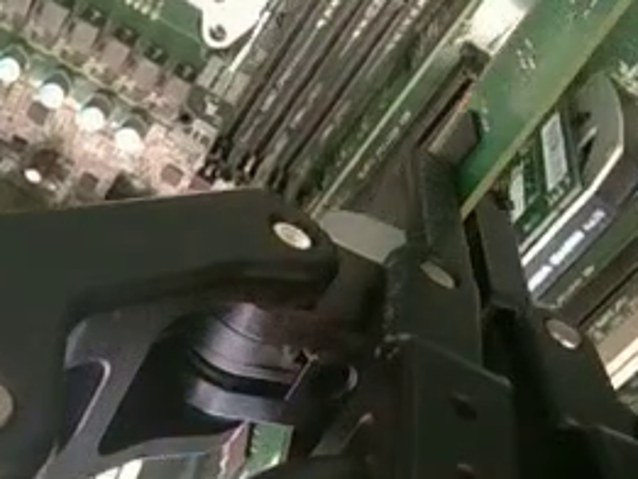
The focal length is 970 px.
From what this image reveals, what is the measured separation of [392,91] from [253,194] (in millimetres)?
176

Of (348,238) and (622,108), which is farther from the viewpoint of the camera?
(622,108)

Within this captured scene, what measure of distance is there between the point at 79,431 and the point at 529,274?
0.524 ft

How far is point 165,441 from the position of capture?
11.1 cm

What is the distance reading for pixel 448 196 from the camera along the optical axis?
0.152m

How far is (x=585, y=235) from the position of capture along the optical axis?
0.754 feet

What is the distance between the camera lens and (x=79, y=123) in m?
0.316

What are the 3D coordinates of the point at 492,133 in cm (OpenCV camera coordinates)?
(2.9, -1.8, 16.0)

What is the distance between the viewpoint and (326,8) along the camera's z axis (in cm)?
28.0

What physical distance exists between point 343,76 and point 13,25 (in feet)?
0.334

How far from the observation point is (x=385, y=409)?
0.094 meters

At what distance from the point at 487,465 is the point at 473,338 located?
3.1 cm

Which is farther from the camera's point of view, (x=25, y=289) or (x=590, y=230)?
(x=590, y=230)

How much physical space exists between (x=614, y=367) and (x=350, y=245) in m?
0.214

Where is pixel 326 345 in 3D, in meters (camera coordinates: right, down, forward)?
(0.001, 0.014, 0.124)

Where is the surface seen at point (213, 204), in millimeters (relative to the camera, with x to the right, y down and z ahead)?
(-12, -4, 117)

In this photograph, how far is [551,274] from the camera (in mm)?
239

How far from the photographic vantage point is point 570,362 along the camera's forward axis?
0.124 m

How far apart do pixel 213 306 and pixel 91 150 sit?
224 mm

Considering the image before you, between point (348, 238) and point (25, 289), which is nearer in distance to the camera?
point (25, 289)

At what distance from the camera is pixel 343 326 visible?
4.92 inches

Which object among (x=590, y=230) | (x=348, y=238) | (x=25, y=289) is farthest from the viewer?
(x=590, y=230)

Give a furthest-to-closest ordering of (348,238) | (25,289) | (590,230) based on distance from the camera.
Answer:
(590,230)
(348,238)
(25,289)
